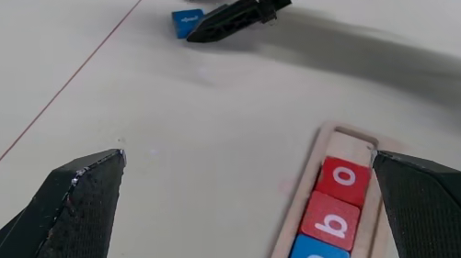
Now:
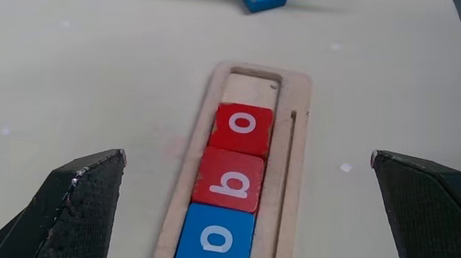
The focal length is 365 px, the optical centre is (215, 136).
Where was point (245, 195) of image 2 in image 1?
[343, 235]
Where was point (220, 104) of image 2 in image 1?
[326, 157]
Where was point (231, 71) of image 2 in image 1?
[335, 129]
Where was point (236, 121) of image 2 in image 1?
[339, 174]
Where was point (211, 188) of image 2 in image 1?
[315, 225]
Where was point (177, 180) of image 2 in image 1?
[286, 213]
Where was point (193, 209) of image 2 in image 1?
[300, 239]
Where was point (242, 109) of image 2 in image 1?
[344, 165]
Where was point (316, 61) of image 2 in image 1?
[408, 130]
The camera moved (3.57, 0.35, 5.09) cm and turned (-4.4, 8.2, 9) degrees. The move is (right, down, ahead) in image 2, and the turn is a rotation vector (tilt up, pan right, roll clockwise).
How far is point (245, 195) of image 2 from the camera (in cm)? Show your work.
Same point in image 1: (343, 235)
Lens distortion: small
Corrected for the turn = (343, 235) rotated by (4.4, -8.2, -9) degrees = (296, 186)
Disparity in x = 296 - 245 = 51 px
Pixels from centre = 296 - 215 = 81 px
Depth = (focal length * move right - pixels from centre * move ahead) / disparity = (365 * 3.57 - 81 * 5.09) / 51 = (1303.05 - 412.29) / 51 = 890.76 / 51 = 17.5 cm
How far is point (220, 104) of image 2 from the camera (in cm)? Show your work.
Same point in image 1: (326, 157)
Lens distortion: small
Corrected for the turn = (326, 157) rotated by (4.4, -8.2, -9) degrees = (271, 116)
Disparity in x = 271 - 220 = 51 px
Pixels from centre = 271 - 215 = 56 px
Depth = (focal length * move right - pixels from centre * move ahead) / disparity = (365 * 3.57 - 56 * 5.09) / 51 = (1303.05 - 285.04) / 51 = 1018.01 / 51 = 20.0 cm
